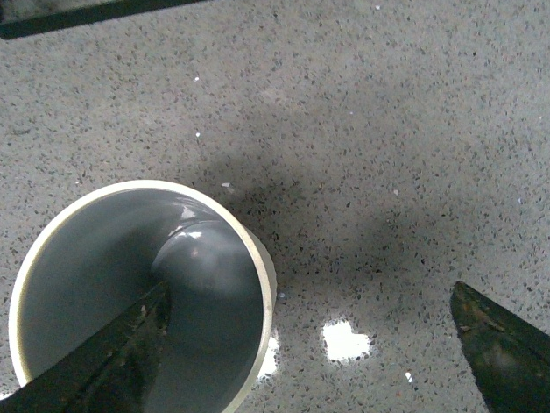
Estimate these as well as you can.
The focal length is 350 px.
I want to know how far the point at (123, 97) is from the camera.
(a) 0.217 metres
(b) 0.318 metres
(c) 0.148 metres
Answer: a
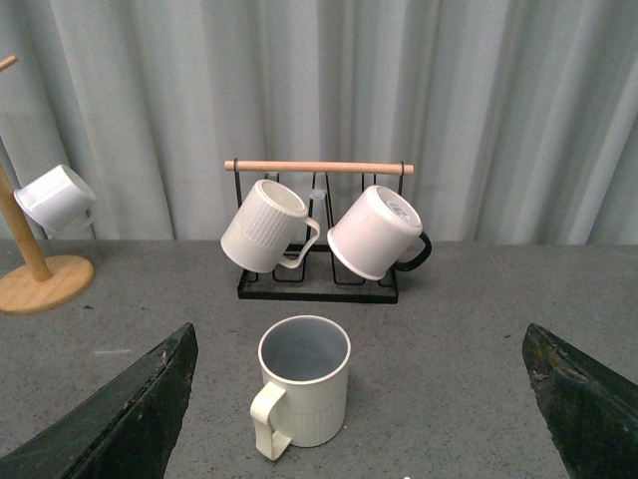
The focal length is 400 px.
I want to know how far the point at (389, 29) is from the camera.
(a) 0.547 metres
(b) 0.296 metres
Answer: a
